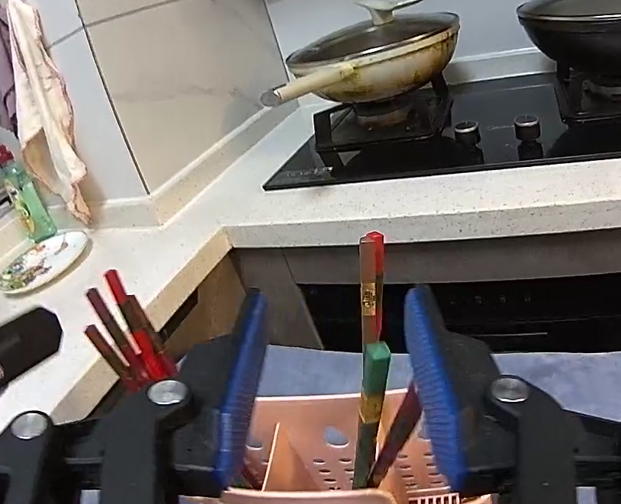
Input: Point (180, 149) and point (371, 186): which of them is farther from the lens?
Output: point (180, 149)
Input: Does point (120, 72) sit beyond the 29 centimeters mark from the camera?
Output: yes
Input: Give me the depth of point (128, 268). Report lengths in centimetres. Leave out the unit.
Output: 68.9
